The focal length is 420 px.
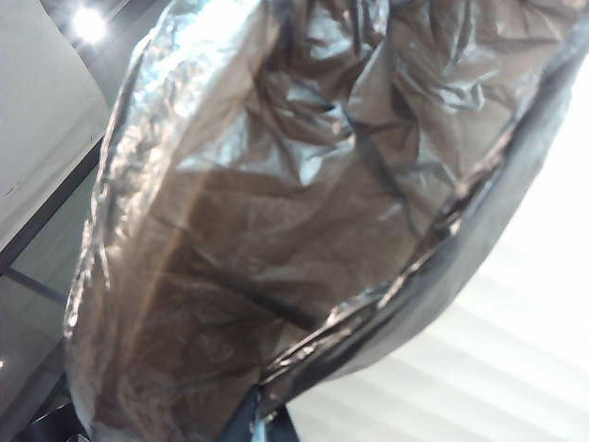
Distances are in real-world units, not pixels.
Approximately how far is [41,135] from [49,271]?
0.955 m

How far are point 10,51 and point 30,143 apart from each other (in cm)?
53.4

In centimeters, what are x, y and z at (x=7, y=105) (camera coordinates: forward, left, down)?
(223.9, 148.8, -60.1)

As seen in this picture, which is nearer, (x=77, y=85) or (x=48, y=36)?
(x=48, y=36)

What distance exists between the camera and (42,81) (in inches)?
93.93

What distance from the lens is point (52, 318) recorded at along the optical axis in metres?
3.065

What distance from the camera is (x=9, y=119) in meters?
2.284

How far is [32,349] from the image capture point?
9.770 ft

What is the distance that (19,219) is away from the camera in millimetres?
2628

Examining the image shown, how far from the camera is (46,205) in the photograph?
2.794 m

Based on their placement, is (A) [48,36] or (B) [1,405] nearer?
(A) [48,36]

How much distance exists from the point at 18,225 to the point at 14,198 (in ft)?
0.644

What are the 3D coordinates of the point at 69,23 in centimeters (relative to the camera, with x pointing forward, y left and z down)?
(261.4, 136.4, -119.7)

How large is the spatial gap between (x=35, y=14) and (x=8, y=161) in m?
0.794

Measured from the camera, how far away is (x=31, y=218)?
8.926ft

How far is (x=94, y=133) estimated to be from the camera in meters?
2.916

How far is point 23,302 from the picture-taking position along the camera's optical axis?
9.316ft

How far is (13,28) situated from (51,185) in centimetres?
98.8

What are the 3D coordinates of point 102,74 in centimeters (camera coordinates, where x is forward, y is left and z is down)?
(289.6, 128.9, -98.5)

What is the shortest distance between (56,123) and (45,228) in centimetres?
70.9
